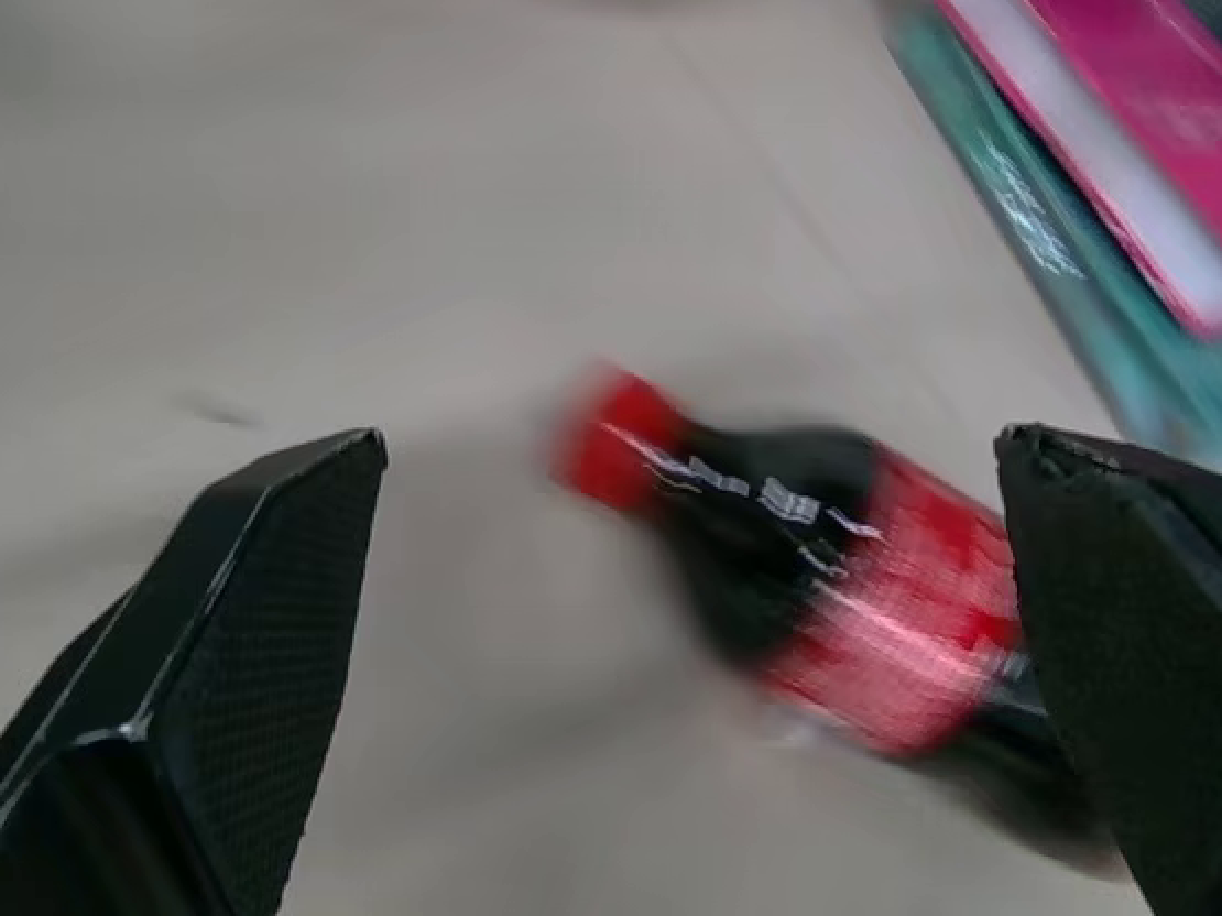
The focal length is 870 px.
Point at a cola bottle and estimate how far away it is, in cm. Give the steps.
Pixel: (844, 575)
Edges: (797, 706), (934, 478)
Span in pixels = √((934 - 797)² + (706 - 478)²) = 266 px
Actual span ≈ 5.7 cm
Distance = focal length × actual span / span in pixels = 870 × 5.7 / 266 = 18.6 cm
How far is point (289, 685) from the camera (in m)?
0.07
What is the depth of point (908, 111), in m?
0.38
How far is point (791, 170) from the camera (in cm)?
31.7
